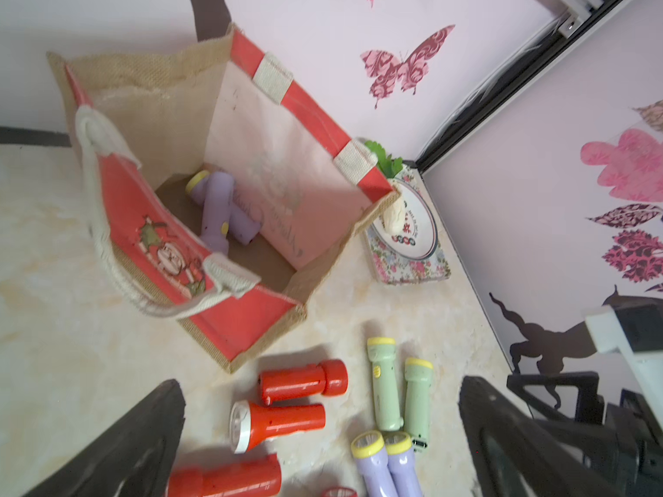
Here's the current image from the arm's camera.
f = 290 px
Input: How far apart, point to point, are pixel 396,421 and the plate @ 418,237, in cm?
Output: 36.9 centimeters
Input: Which is at a greater distance from the camera, pixel 641,11 or pixel 248,23?
Output: pixel 641,11
Input: Measure pixel 641,11 to pixel 577,141, straight line. Use cm.
Output: 21.5 centimeters
Input: i need the depth for the plate @ 418,237
Use cm.
Output: 68.0 centimeters
